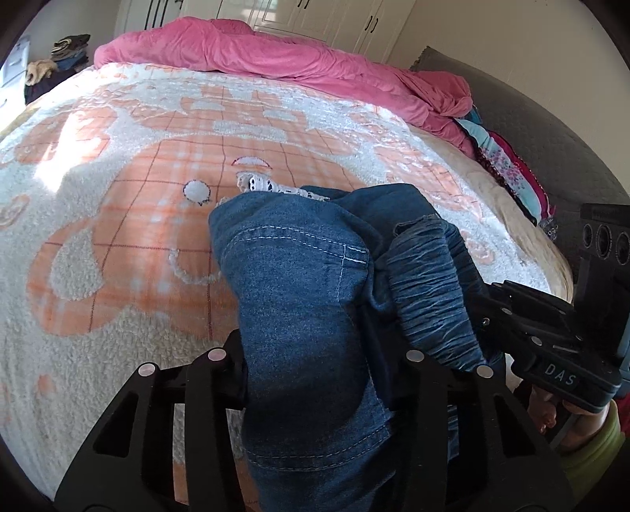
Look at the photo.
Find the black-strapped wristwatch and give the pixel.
I can't spot any black-strapped wristwatch.
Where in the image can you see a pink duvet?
[275, 51]
